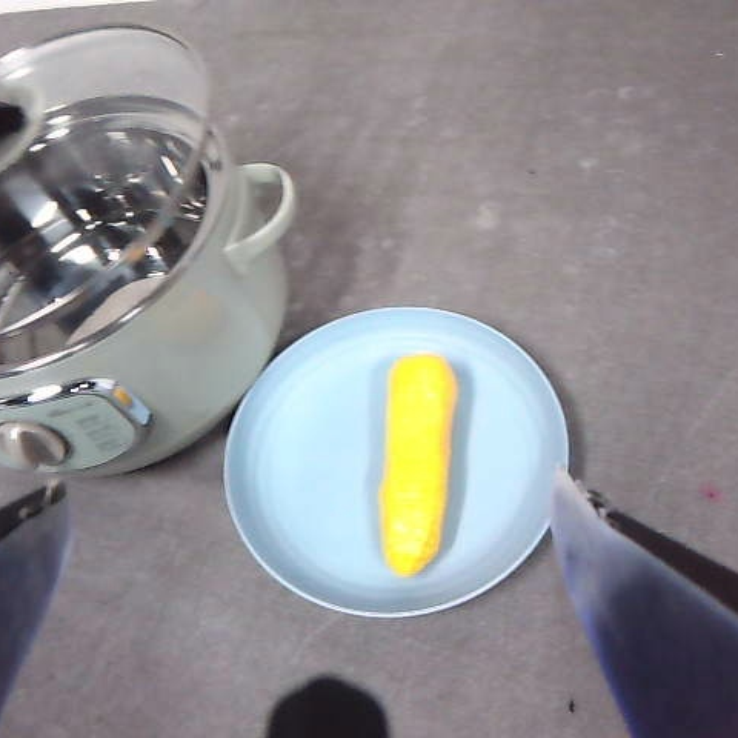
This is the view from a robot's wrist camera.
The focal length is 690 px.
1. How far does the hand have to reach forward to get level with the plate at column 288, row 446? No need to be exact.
roughly 11 inches
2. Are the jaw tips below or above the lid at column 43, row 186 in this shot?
below
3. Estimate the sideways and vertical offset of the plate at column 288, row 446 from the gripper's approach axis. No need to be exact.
left 1 inch, then down 5 inches
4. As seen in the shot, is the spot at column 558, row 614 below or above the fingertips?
below
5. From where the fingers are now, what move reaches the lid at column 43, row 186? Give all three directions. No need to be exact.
left 8 inches, then up 0 inches, then forward 16 inches
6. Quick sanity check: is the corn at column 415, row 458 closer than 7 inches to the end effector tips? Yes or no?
no
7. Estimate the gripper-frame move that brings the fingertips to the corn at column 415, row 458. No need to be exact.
right 2 inches, then down 4 inches, then forward 9 inches
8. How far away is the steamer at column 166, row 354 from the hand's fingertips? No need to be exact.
roughly 10 inches
